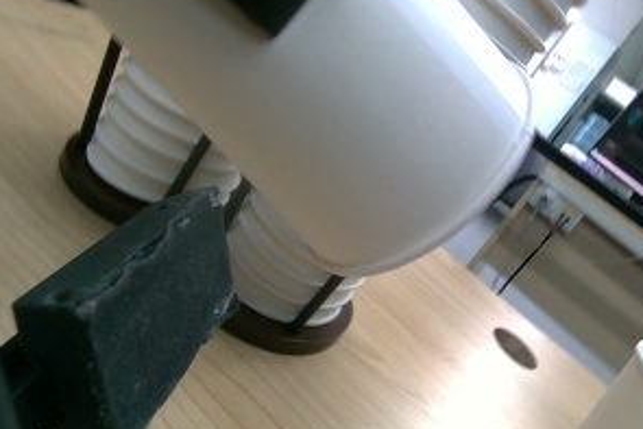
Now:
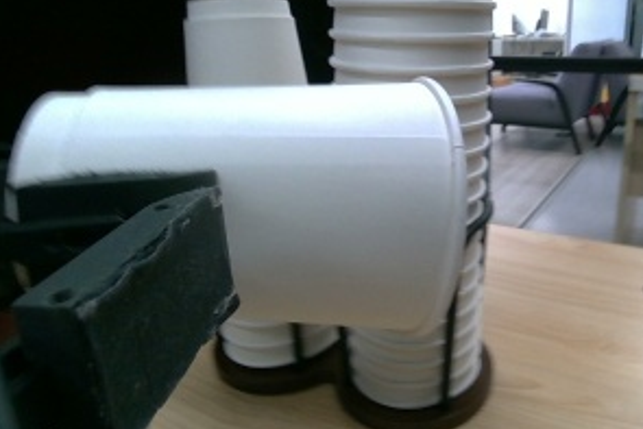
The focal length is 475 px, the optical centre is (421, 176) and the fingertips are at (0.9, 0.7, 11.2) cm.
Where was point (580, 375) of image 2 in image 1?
[417, 369]
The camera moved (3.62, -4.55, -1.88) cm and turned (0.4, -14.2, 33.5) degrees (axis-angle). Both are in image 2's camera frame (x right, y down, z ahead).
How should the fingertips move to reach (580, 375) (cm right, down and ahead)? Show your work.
Match in image 1: (417, 369)
Lens distortion: small
Corrected for the turn = (417, 369) rotated by (-0.4, 14.2, -33.5) degrees = (647, 317)
Parallax in x = 647 - 580 = 67 px
Pixels from centre = 647 - 421 = 226 px
Depth = (focal length * move right - pixels from centre * move ahead) / parallax = (475 * 3.62 - 226 * (-1.88)) / 67 = (1719.5 - (-424.88)) / 67 = 2144.38 / 67 = 32.0 cm
Right of the camera ~ 10.8 cm
Down from the camera ~ 13.5 cm
From the fingertips = (right, down, depth) - fingertips = (10.8, 13.5, 32.0) - (0.9, 0.7, 11.2) = (9.9, 12.8, 20.8) cm
Between the fingers? no
